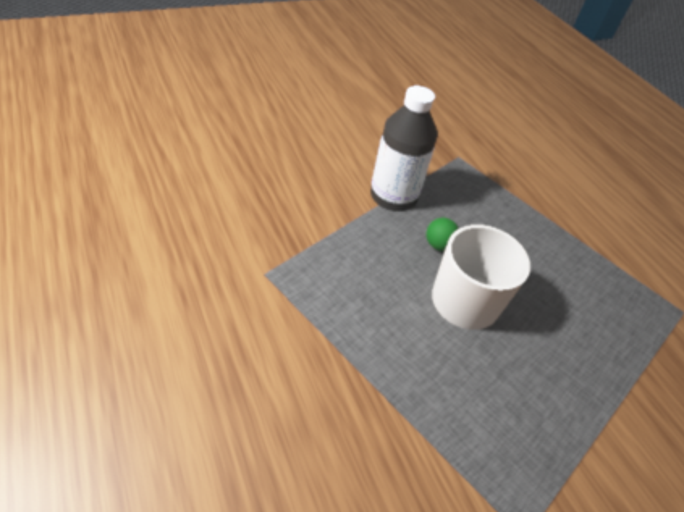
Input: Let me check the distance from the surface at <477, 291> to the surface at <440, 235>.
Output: roughly 11.1 centimetres
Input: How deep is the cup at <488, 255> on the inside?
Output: roughly 7.2 centimetres
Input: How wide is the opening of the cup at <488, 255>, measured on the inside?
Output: roughly 7.8 centimetres
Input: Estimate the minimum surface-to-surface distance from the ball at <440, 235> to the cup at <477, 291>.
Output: roughly 2.2 centimetres
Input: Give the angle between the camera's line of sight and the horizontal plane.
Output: roughly 50 deg
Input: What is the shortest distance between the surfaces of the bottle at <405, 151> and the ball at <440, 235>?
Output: roughly 4.5 centimetres
